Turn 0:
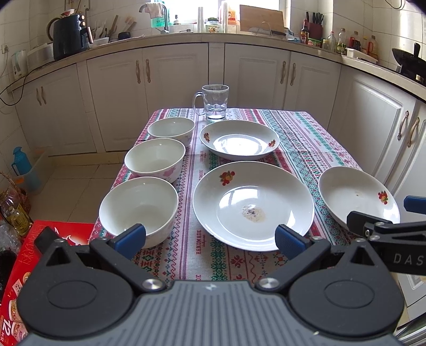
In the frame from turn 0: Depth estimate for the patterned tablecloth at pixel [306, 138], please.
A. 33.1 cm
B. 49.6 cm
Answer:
B
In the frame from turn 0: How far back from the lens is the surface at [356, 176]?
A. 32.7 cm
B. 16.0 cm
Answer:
A
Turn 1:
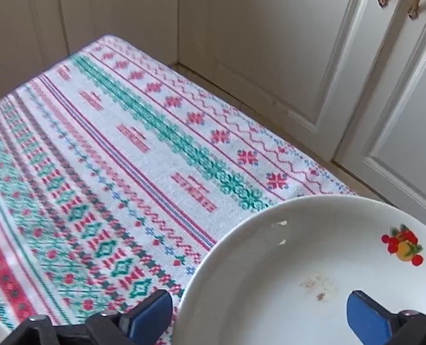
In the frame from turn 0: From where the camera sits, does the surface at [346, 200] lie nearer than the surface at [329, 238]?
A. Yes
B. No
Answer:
B
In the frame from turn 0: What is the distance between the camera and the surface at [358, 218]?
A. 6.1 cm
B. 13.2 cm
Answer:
B
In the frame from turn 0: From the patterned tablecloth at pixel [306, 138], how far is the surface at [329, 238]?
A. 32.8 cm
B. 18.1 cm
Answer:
A
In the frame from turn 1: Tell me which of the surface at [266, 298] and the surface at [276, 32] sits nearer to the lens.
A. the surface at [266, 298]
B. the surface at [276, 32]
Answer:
A
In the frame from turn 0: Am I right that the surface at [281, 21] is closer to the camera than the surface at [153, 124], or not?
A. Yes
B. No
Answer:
B
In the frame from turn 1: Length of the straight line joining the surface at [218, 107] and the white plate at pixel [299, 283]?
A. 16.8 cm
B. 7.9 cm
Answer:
A
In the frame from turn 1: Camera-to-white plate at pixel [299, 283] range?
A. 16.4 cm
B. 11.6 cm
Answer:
A
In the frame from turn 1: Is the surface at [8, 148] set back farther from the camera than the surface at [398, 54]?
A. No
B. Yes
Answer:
A
